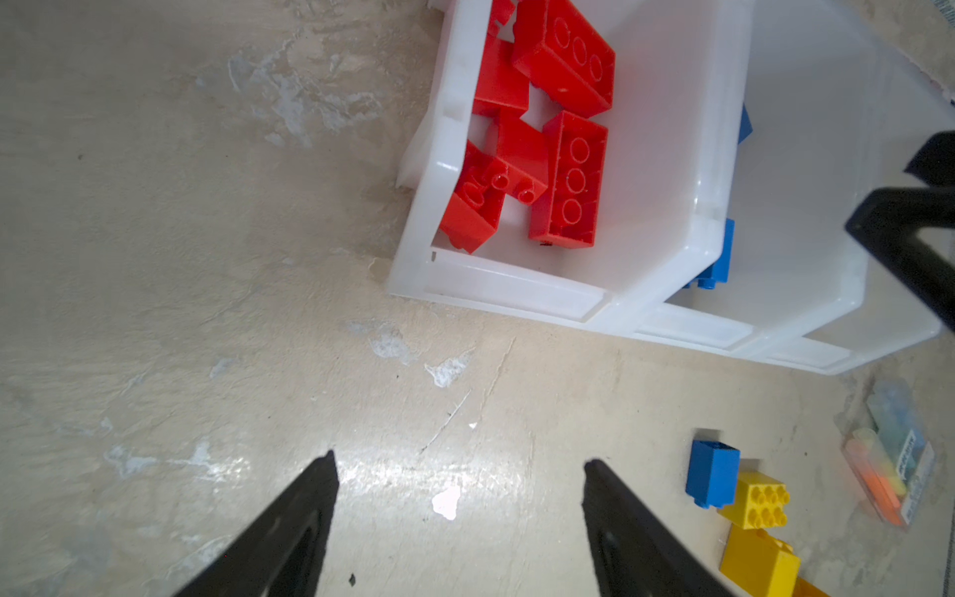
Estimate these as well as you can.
| Image up/down needed from the gripper axis for the white bin at (x=833, y=92) | Up. |
| fingertip-to-yellow lego at (x=761, y=502) lateral offset | Right: 22.7 cm. |
| the yellow lego at (x=761, y=502) ahead of fingertips along the gripper's axis | 9.4 cm. |
| forward reach from the fingertips to the white bin at (x=833, y=92) | 15.9 cm. |
| the blue lego at (x=714, y=458) camera depth | 24.2 cm. |
| L/R of the blue lego at (x=714, y=458) w.r.t. gripper | Right. |
| the white bin at (x=833, y=92) lateral side relative to the gripper | Right. |
